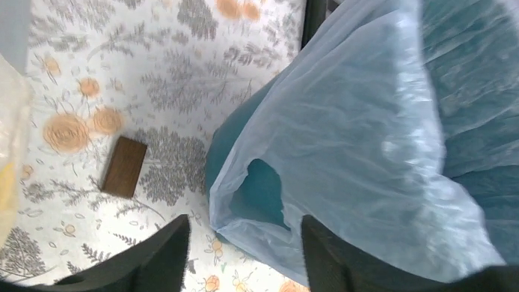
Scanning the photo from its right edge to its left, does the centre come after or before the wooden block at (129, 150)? before
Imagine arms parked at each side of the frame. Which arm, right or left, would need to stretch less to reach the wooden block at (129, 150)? left
